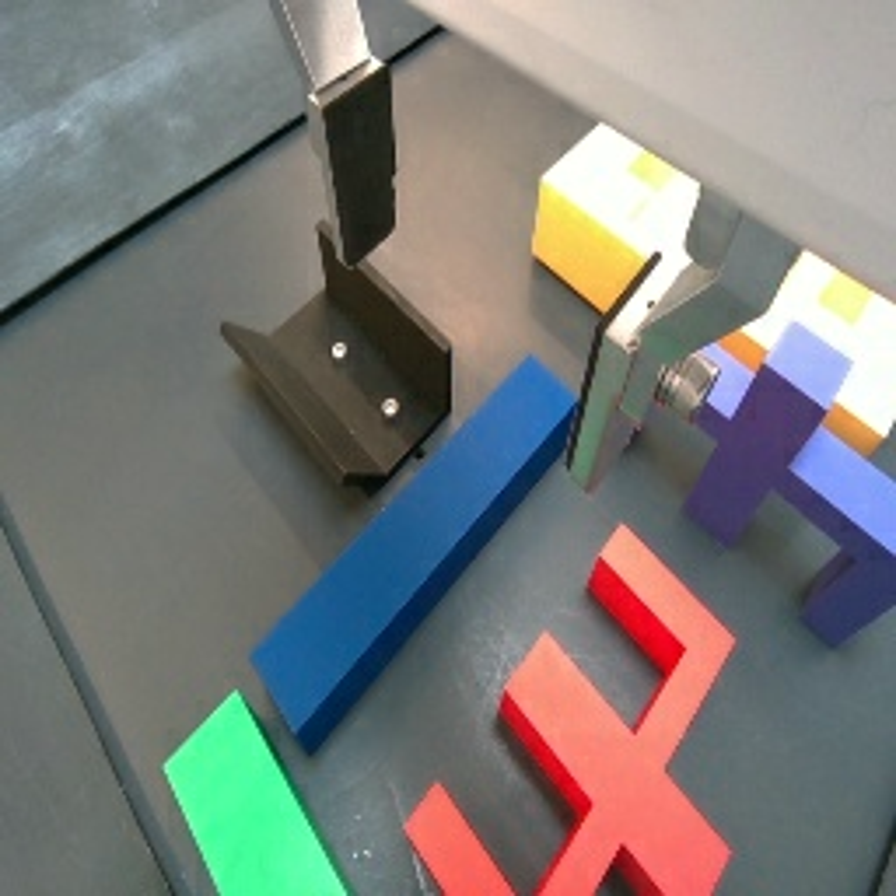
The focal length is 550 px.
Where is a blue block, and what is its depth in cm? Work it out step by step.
Position in the image: (316, 663)
Edge pixels: (378, 517), (452, 581)
Size in the image = sqrt((452 - 378)^2 + (581 - 517)^2) = 98 px
Actual size ≈ 4.8 cm
Distance from the camera = focal length * actual size / size in the image = 550 * 4.8 / 98 = 26.9 cm
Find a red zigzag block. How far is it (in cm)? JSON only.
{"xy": [631, 817], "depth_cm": 23.1}
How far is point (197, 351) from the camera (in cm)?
37.9
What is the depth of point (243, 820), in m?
0.224
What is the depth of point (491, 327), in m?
0.389
